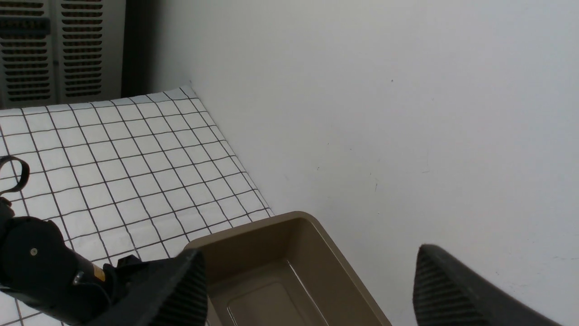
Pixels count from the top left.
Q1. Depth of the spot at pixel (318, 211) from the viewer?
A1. around 26 in

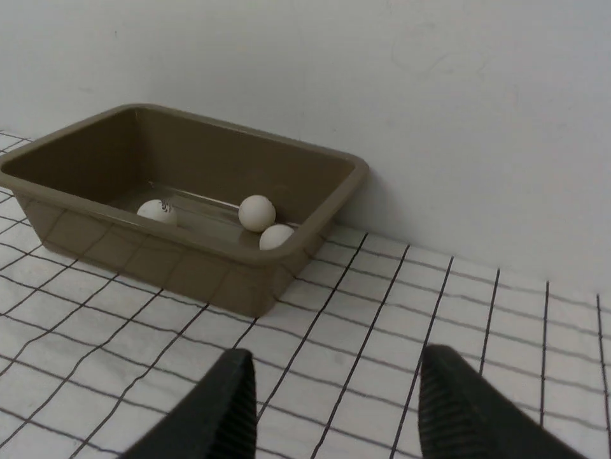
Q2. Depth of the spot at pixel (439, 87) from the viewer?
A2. around 21 in

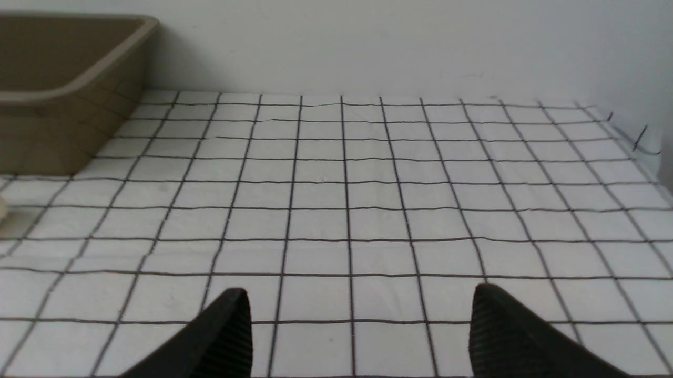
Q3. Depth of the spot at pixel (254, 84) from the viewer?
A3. around 23 in

